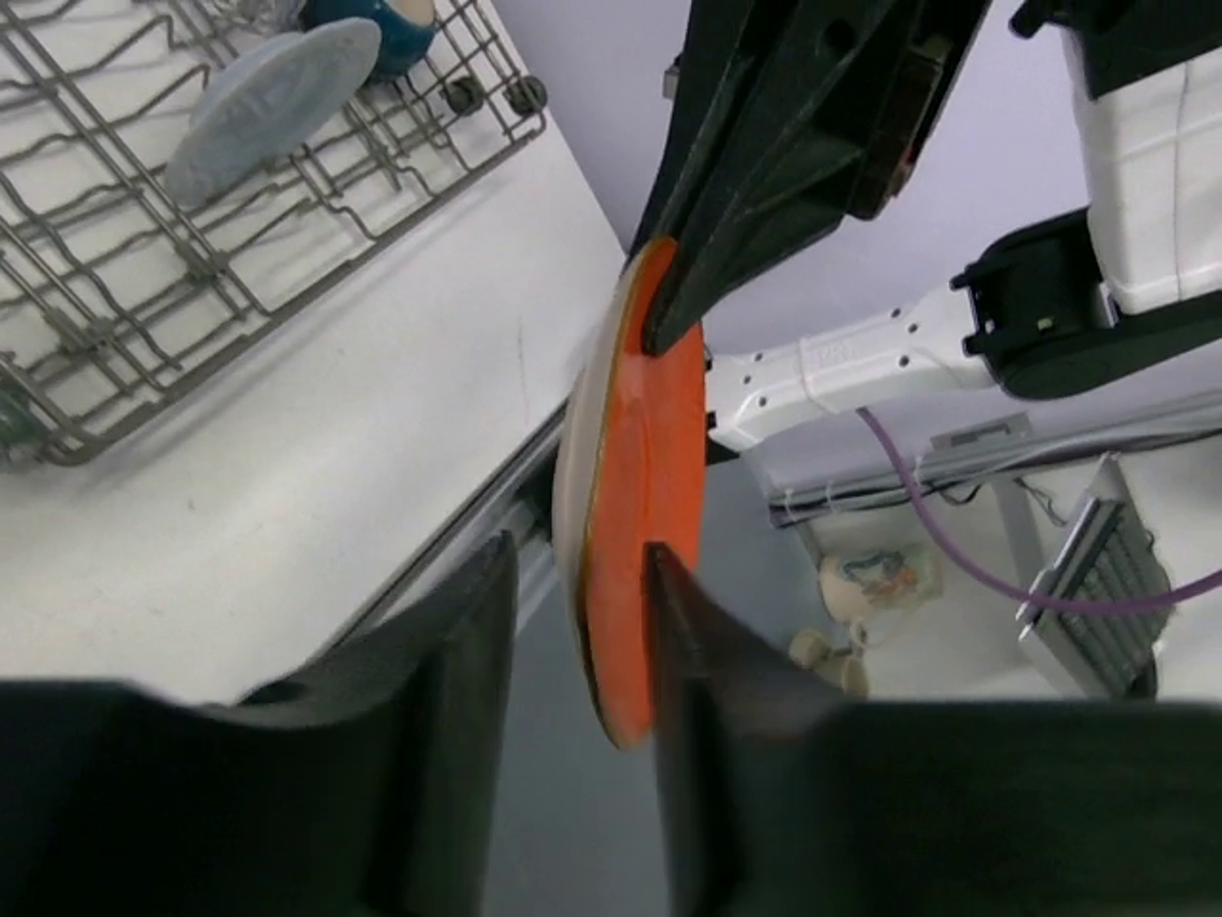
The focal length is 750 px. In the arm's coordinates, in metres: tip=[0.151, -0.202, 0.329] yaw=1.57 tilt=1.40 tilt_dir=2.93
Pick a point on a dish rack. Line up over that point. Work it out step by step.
Dish rack: pixel (134, 295)
Spot straight below the gripper: (578, 552)
Error right in the picture ≈ -0.020 m
Error up in the picture ≈ 0.200 m
Picture right, in the arm's axes = (cos(yaw), sin(yaw)) = (cos(1.57), sin(1.57)) = (0.001, 1.000)
Picture up, in the arm's axes = (-sin(yaw), cos(yaw)) = (-1.000, 0.001)
Move = error right × picture right + error up × picture up = -0.020 × (0.001, 1.000) + 0.200 × (-1.000, 0.001) = (-0.200, -0.020) m
Target = tip + move = (0.151, -0.202) + (-0.200, -0.020) = (-0.049, -0.222) m
Length of the move = √((-0.200)² + (-0.020)²) = 0.201 m
Lined up already (within 0.02 m)? 0.201 ≥ 0.02, so no
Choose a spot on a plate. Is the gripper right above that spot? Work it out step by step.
Plate: pixel (281, 90)
Spot straight below the gripper: (578, 552)
Error right in the picture ≈ -0.008 m
Error up in the picture ≈ 0.287 m
Picture right, in the arm's axes = (cos(yaw), sin(yaw)) = (cos(1.57), sin(1.57)) = (0.001, 1.000)
Picture up, in the arm's axes = (-sin(yaw), cos(yaw)) = (-1.000, 0.001)
Move = error right × picture right + error up × picture up = -0.008 × (0.001, 1.000) + 0.287 × (-1.000, 0.001) = (-0.287, -0.008) m
Target = tip + move = (0.151, -0.202) + (-0.287, -0.008) = (-0.136, -0.210) m
Length of the move = √((-0.287)² + (-0.008)²) = 0.287 m
Lined up (within 0.02 m)? 0.287 ≥ 0.02, so no
